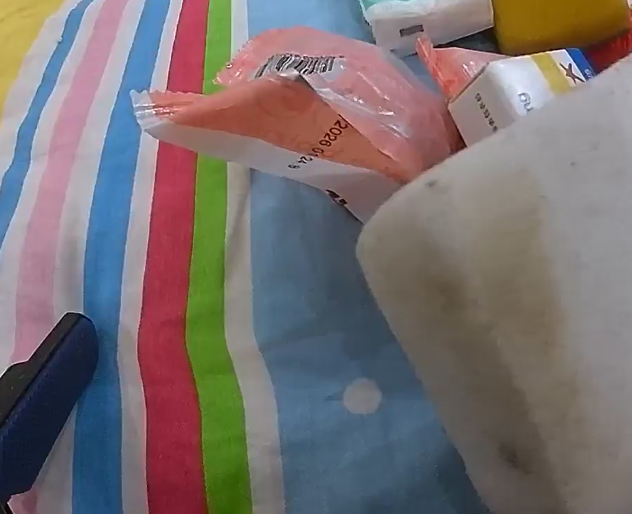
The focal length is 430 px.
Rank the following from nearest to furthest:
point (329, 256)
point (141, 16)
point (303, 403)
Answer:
point (303, 403) < point (329, 256) < point (141, 16)

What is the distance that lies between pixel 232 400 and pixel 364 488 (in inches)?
1.43

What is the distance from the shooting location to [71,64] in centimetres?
14.5

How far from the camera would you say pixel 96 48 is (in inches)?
5.95

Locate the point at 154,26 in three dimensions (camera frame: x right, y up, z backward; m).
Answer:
(-0.071, 0.101, -0.160)

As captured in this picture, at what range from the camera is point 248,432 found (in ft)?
0.295

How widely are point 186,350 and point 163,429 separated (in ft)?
0.068

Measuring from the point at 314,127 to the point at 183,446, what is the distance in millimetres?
79

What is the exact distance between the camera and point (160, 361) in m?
0.097

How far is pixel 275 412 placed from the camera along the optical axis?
0.093 metres

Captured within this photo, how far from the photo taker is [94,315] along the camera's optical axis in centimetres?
10.1

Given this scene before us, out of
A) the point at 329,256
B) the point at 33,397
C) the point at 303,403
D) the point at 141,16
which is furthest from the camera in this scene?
the point at 141,16

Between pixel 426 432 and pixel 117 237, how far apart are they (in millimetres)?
97

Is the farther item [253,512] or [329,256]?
[329,256]

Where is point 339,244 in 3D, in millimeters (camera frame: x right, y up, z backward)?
(6, 3, -117)

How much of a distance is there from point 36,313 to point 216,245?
5.5 centimetres

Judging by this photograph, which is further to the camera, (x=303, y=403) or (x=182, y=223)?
(x=182, y=223)

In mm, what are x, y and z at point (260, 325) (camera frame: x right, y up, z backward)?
(-13, -17, -104)

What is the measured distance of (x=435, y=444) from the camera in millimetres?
91

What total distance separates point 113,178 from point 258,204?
4.8cm

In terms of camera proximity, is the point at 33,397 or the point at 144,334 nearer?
the point at 33,397

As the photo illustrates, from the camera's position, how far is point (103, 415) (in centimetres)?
8.8

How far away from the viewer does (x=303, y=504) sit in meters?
0.083
